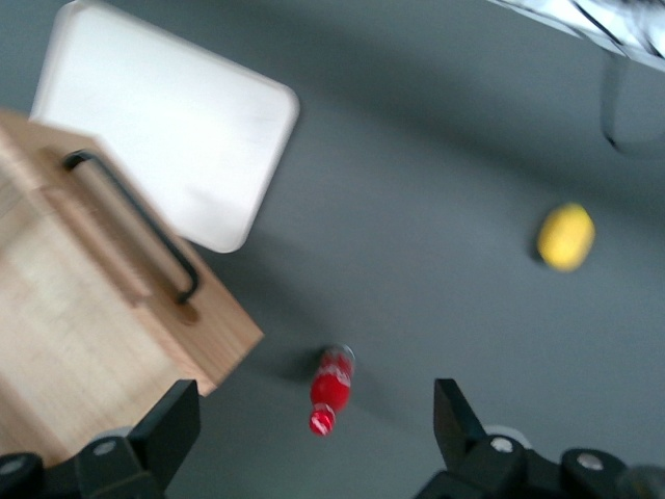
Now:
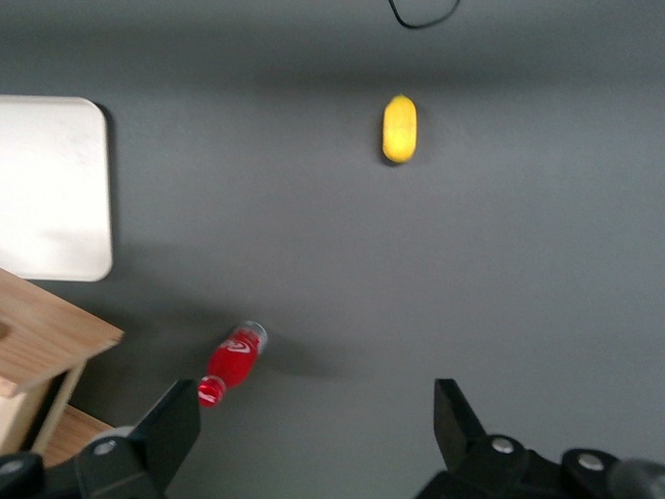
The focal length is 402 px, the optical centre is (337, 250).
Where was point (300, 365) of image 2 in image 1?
[372, 400]
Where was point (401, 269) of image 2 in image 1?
[502, 355]
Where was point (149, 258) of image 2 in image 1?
[277, 251]
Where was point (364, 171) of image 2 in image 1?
[509, 255]
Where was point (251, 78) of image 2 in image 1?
[445, 129]
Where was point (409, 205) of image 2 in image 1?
[536, 302]
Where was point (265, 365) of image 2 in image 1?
hidden
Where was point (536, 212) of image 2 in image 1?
[649, 355]
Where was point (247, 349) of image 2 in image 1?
[348, 381]
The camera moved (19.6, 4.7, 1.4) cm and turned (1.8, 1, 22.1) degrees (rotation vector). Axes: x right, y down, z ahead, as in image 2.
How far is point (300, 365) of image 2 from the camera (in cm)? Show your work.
Match in image 1: (372, 400)
Lens distortion: small
With the camera's turn undone = (372, 400) rotated by (-1.8, -1, -22.1) degrees = (422, 391)
Parallax in x = 422 - 300 = 122 px
Pixels from centre = 422 - 337 = 85 px
Depth = (focal length * move right - pixels from centre * move ahead) / parallax = (402 * 19.6 - 85 * 1.4) / 122 = (7879.2 - 119) / 122 = 7760.2 / 122 = 63.6 cm
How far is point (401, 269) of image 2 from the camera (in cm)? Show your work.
Match in image 1: (502, 355)
Lens distortion: small
With the camera's turn undone = (502, 355) rotated by (-1.8, -1, -22.1) degrees = (525, 299)
Parallax in x = 525 - 401 = 124 px
Pixels from centre = 525 - 337 = 188 px
Depth = (focal length * move right - pixels from centre * move ahead) / parallax = (402 * 19.6 - 188 * 1.4) / 124 = (7879.2 - 263.2) / 124 = 7616 / 124 = 61.4 cm
